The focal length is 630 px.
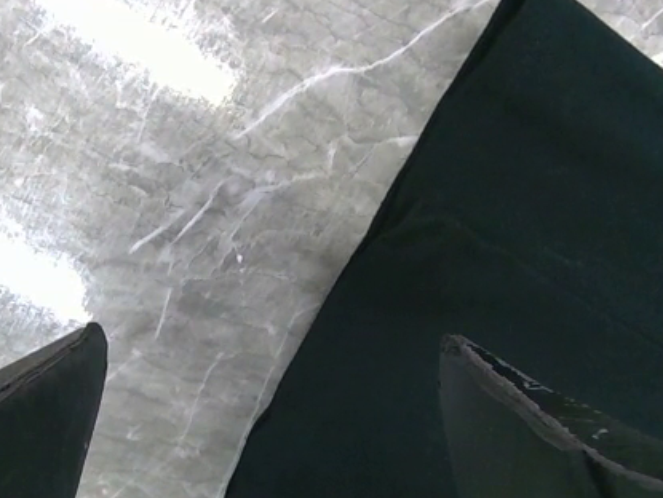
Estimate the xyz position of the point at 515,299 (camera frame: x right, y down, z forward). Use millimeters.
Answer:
(74, 21, 259)

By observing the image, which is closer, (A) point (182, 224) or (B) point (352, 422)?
(A) point (182, 224)

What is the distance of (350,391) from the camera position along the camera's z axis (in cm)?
24.9

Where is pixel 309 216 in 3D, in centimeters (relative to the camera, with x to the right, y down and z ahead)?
(-0.9, -1.2, 23.5)

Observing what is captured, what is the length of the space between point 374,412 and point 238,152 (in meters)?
0.117

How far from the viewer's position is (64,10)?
0.664ft

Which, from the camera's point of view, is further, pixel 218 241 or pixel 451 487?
pixel 451 487

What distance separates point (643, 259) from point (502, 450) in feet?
0.644

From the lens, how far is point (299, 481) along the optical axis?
248 mm

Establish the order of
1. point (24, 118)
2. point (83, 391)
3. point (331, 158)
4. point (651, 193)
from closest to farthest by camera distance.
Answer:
point (83, 391), point (24, 118), point (331, 158), point (651, 193)

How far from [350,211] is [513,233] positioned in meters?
0.067

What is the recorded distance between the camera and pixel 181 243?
0.739 feet

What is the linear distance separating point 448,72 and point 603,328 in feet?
0.417

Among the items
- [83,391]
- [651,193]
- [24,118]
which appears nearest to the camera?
[83,391]

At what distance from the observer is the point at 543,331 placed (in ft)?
0.867

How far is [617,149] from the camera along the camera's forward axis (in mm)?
257

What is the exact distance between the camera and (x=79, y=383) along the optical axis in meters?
0.128

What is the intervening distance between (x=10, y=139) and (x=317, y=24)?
0.370 ft

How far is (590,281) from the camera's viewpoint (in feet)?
0.871

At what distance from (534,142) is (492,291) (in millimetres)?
60

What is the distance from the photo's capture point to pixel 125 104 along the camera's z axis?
0.212 metres

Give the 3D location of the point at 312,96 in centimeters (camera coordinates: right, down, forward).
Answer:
(-0.7, -5.5, 22.8)

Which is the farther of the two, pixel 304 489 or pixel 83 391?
pixel 304 489
